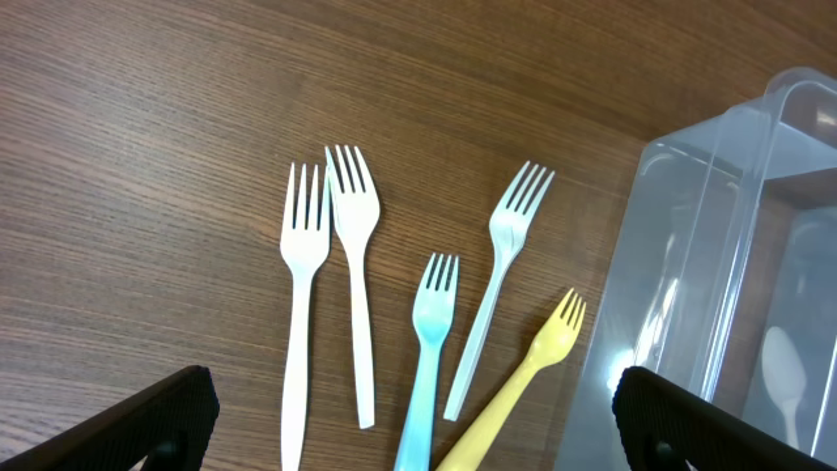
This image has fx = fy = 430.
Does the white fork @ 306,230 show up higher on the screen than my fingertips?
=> Yes.
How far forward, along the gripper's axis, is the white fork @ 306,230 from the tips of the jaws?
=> Looks like 14.8 cm.
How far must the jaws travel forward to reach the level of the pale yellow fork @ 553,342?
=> Roughly 14.4 cm ahead of the tips.
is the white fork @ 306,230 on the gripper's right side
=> no
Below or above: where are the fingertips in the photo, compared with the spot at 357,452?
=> The fingertips appear above the spot at 357,452 in the photo.
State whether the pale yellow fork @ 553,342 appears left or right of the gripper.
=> Right, judging by the image.
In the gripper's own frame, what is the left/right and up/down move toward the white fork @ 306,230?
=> It's 6.4 cm left and 3.2 cm down in the gripper's frame.
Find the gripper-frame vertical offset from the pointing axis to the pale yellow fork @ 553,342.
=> Shift 10.8 cm down.
